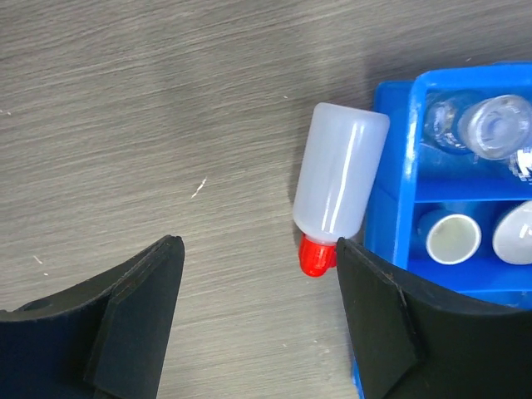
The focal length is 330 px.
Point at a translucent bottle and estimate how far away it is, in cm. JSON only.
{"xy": [346, 139], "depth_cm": 23.8}
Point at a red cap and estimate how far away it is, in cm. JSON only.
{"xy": [317, 257], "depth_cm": 28.3}
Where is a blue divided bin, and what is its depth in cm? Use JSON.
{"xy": [480, 190], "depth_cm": 26.2}
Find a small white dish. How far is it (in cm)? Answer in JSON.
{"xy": [512, 234], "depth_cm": 29.4}
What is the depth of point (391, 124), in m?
0.244
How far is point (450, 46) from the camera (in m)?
0.265
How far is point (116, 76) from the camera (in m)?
0.272
